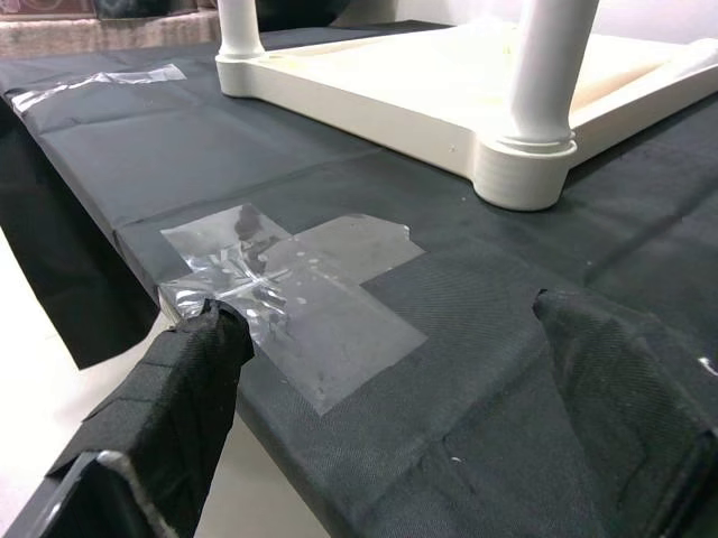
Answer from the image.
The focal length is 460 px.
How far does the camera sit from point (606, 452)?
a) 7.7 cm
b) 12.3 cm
a
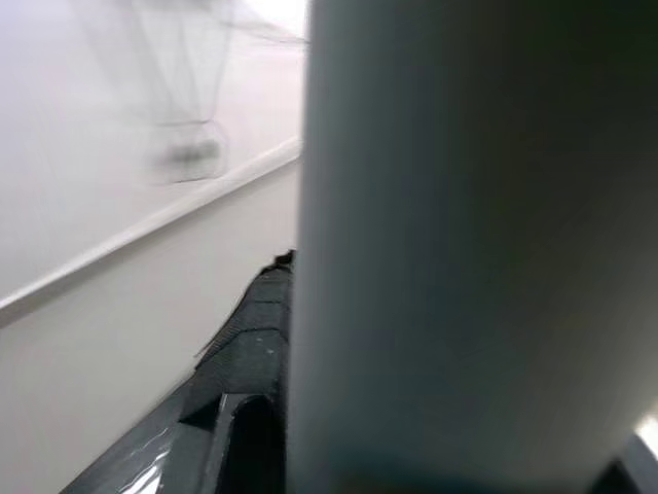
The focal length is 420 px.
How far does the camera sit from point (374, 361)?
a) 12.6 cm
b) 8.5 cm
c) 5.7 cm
c
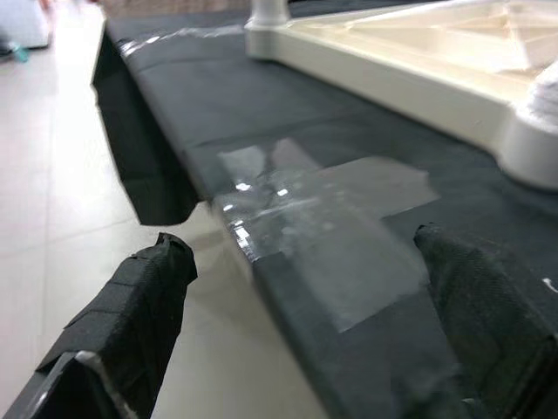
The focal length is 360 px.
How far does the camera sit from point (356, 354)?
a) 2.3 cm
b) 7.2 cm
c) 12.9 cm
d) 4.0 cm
c
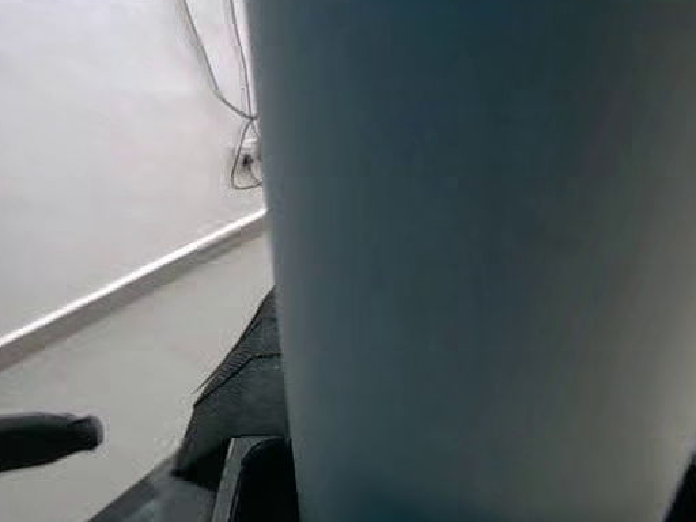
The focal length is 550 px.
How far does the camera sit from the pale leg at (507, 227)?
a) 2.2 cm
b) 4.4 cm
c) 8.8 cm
b
